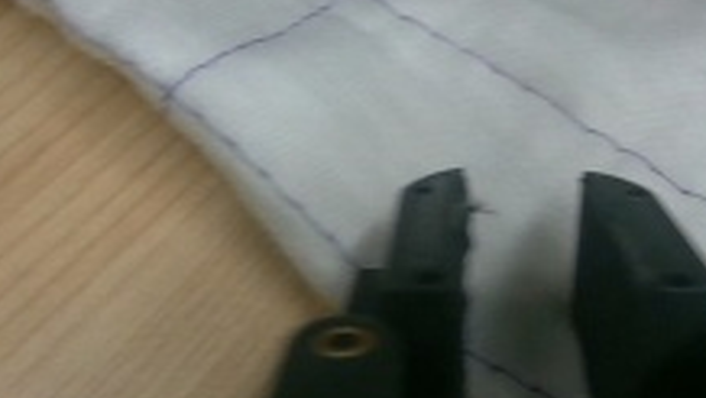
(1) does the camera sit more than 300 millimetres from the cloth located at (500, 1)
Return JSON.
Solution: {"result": false}
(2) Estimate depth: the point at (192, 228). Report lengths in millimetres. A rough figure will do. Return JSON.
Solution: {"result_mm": 122}
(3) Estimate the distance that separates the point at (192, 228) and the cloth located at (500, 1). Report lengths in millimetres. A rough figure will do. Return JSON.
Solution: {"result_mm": 69}
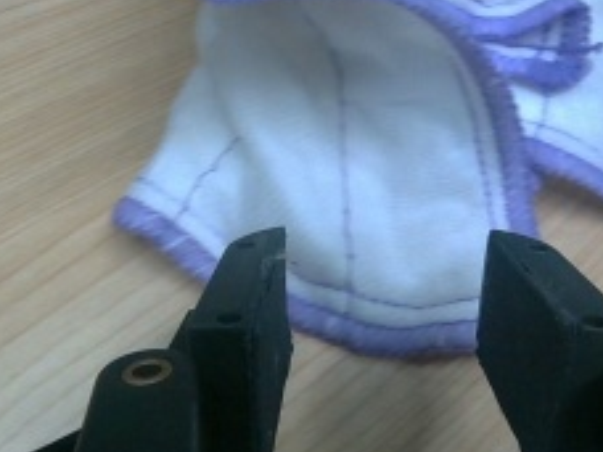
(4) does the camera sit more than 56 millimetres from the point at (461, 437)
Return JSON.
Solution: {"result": true}
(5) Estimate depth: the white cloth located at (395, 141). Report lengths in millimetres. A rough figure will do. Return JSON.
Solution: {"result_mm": 137}
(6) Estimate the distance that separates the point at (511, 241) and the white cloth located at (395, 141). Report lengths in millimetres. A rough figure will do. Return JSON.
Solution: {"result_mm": 52}
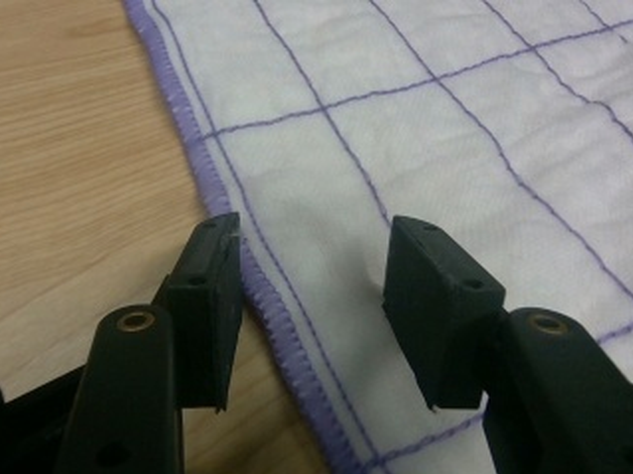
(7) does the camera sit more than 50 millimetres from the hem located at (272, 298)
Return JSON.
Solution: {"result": true}
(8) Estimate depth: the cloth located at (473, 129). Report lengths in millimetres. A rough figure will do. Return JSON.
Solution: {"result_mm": 149}
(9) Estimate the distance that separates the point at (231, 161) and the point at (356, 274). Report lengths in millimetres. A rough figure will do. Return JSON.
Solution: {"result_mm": 50}
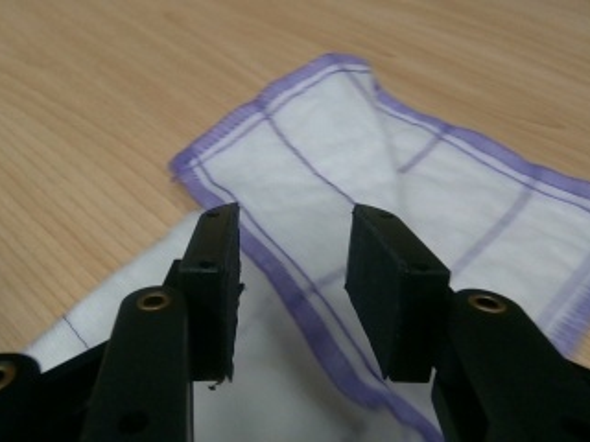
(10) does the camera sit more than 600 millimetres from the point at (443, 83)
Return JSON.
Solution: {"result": false}
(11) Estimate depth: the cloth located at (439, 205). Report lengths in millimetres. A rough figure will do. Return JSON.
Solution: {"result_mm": 182}
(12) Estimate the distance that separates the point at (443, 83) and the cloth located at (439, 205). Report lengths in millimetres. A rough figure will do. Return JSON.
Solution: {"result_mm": 93}
